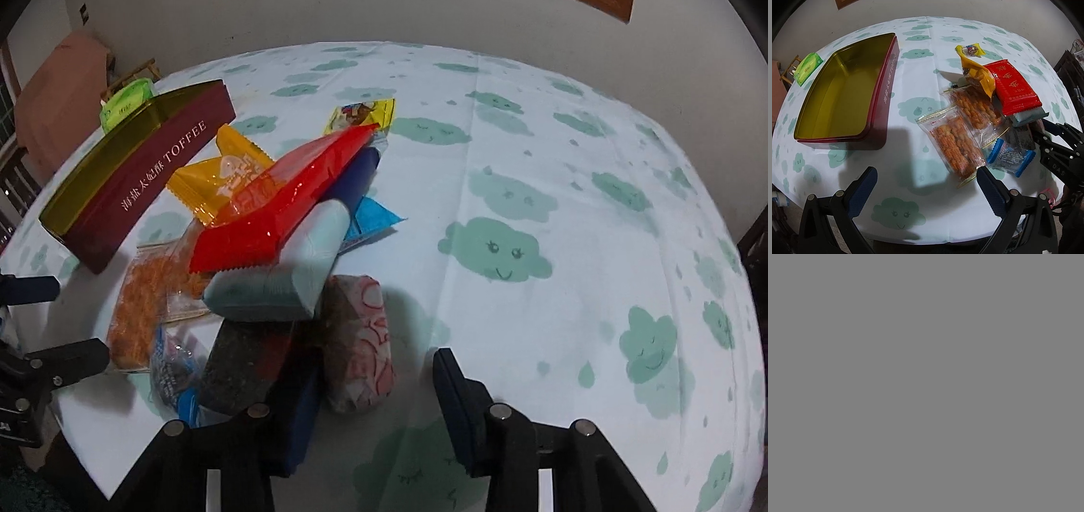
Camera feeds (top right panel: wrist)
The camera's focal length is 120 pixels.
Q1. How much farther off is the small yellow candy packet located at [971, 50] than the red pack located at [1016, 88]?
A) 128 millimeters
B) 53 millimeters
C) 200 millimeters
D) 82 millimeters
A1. D) 82 millimeters

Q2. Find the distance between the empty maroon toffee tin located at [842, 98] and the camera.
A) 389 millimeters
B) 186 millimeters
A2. B) 186 millimeters

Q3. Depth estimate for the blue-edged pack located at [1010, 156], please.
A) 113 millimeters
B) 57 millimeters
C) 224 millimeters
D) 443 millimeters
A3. A) 113 millimeters

